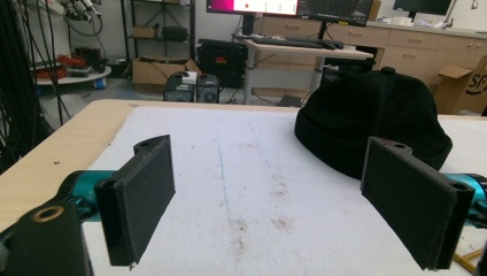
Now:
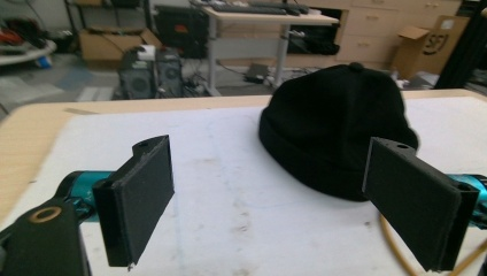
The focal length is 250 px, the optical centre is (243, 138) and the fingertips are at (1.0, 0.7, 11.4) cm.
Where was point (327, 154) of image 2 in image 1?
[359, 141]
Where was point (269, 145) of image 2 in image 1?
[304, 138]
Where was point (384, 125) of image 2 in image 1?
[415, 123]
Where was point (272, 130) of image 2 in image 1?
[308, 122]
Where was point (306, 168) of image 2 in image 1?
[338, 153]
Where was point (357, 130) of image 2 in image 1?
[388, 124]
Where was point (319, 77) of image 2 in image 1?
[353, 79]
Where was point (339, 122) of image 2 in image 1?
[371, 114]
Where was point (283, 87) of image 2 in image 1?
[318, 90]
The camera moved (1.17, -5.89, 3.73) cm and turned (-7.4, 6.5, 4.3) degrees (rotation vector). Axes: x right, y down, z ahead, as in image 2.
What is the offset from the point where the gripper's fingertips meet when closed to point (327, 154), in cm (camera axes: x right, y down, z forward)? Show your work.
In image 1: (359, 141)
Lens distortion: small
Corrected for the turn = (359, 141) rotated by (7.4, -6.5, -4.3) degrees = (326, 102)
Shift in y = 102 - 154 = -52 px
Pixels from centre = 102 - 138 = -36 px
Depth = (focal length * move down - pixels from centre * move ahead) / shift = (250 * (-5.89) - (-36) * 3.73) / (-52) = (-1472.5 - (-134.28)) / (-52) = -1338.22 / (-52) = 25.7 cm
Right of the camera = (x - centre x) * depth / focal length = (327 - 243) * 25.7 / 250 = 8.6 cm
Down from the camera = (y - centre y) * depth / focal length = (154 - 138) * 25.7 / 250 = 1.6 cm
Offset = (right, down, depth) - fingertips = (8.6, 1.6, 25.7) - (1.0, 0.7, 11.4) = (7.6, 0.9, 14.3) cm
Between the fingers? no
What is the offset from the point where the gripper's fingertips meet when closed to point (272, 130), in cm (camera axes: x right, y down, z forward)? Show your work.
In image 1: (308, 122)
Lens distortion: small
Corrected for the turn = (308, 122) rotated by (7.4, -6.5, -4.3) degrees = (277, 86)
Shift in y = 86 - 130 = -44 px
Pixels from centre = 86 - 138 = -52 px
Depth = (focal length * move down - pixels from centre * move ahead) / shift = (250 * (-5.89) - (-52) * 3.73) / (-44) = (-1472.5 - (-193.96)) / (-44) = -1278.54 / (-44) = 29.1 cm
Right of the camera = (x - centre x) * depth / focal length = (272 - 243) * 29.1 / 250 = 3.4 cm
Down from the camera = (y - centre y) * depth / focal length = (130 - 138) * 29.1 / 250 = -0.9 cm
Offset = (right, down, depth) - fingertips = (3.4, -0.9, 29.1) - (1.0, 0.7, 11.4) = (2.4, -1.6, 17.7) cm
Between the fingers? no
